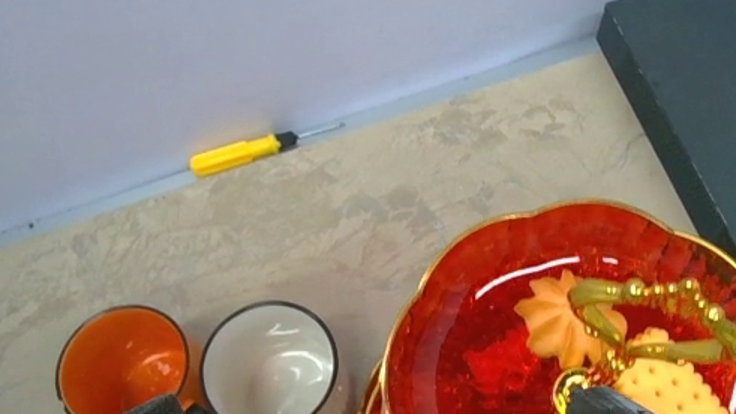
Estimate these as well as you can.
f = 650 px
Question: Relative to the orange mug located at (120, 363), which way, left or right in the camera view, is the gripper's sideways misalignment?
Answer: Right

Question: Would telling the robot to swing its gripper leftward in the camera frame send it away from it or toward it, with respect to the orange mug located at (120, 363)?
Answer: Toward it

Question: Suppose a check flags an error unless the white mug located at (273, 371) sits left of the gripper from the camera's view. Would the check pass?
Answer: Yes

